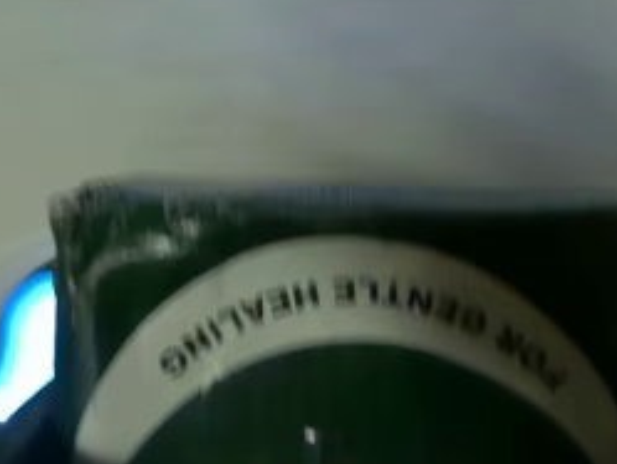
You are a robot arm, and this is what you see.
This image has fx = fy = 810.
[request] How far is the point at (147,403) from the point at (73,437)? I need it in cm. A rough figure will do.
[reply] 1
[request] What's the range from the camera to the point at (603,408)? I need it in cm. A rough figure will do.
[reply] 7
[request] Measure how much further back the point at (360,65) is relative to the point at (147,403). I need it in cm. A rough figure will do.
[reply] 10
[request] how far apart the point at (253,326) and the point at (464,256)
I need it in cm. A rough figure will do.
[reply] 2
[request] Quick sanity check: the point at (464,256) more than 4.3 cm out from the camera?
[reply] Yes
